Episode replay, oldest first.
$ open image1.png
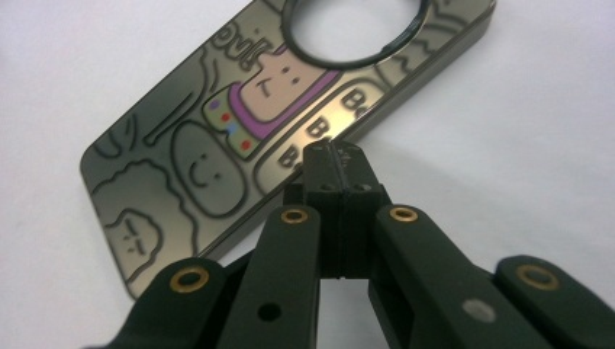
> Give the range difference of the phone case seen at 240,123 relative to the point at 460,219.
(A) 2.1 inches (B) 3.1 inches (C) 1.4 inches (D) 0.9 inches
D
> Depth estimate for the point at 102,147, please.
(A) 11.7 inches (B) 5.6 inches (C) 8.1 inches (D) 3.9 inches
B
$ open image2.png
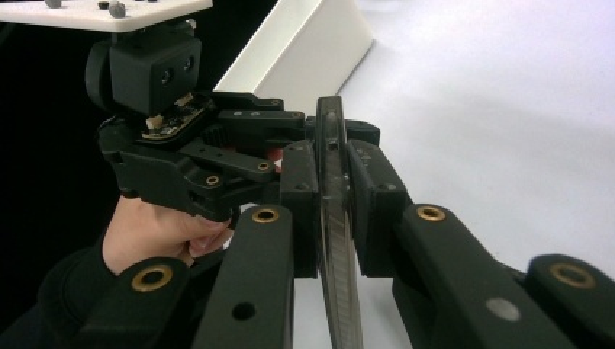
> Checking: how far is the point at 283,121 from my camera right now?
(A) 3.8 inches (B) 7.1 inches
B
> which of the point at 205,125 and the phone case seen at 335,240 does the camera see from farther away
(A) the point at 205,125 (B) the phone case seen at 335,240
A
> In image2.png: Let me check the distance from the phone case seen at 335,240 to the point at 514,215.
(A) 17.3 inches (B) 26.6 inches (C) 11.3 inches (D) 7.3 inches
D
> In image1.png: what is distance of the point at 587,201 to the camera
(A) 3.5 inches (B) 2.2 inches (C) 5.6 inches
A
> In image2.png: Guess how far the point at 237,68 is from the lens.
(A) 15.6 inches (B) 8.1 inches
A
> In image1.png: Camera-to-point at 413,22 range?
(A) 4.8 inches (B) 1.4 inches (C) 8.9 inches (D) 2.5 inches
A
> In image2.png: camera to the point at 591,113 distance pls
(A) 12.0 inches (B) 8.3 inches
B
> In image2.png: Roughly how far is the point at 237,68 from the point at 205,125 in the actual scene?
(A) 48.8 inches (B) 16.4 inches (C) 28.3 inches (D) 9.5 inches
D
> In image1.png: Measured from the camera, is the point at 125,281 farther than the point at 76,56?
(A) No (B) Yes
A
